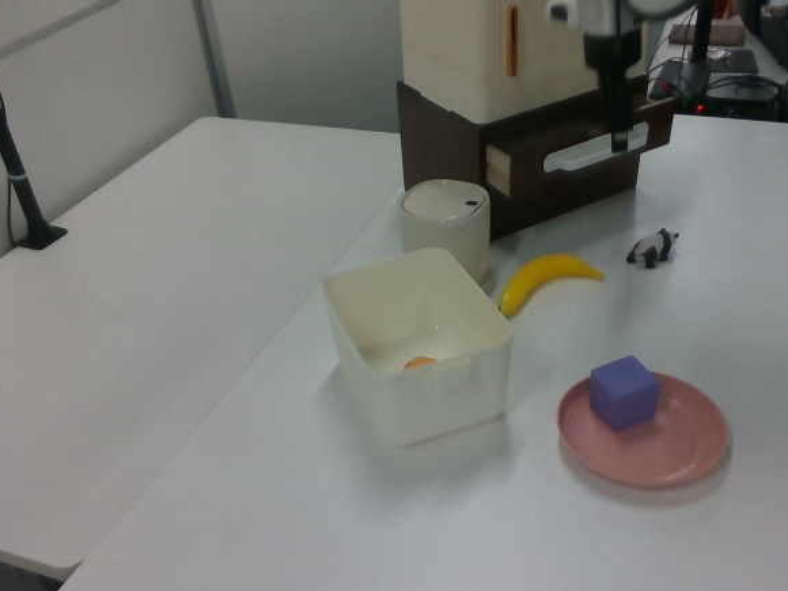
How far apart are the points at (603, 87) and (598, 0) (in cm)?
12.9
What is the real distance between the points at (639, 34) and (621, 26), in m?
0.043
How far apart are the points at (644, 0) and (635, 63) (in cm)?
18.4
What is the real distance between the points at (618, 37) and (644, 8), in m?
0.156
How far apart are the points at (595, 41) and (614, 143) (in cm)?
14.4
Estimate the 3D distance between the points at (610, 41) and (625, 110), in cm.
9.0
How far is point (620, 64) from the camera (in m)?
1.075
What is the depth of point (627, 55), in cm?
106.9
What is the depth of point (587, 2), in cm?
102.7
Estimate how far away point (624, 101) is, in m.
1.076
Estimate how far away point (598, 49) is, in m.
1.070
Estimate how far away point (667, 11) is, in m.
0.909
